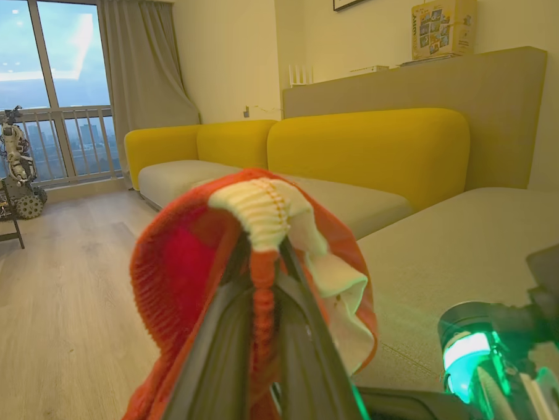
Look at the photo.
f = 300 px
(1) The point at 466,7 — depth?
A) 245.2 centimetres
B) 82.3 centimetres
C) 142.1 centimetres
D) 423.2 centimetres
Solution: C) 142.1 centimetres
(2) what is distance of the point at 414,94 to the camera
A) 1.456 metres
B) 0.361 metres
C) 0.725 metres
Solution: A) 1.456 metres
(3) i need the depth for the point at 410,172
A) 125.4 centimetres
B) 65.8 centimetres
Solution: A) 125.4 centimetres
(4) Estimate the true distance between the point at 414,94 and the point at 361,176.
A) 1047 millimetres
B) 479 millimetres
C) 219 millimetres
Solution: B) 479 millimetres
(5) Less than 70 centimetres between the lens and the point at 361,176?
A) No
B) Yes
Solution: A) No
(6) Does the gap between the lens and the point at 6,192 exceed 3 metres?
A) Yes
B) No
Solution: B) No
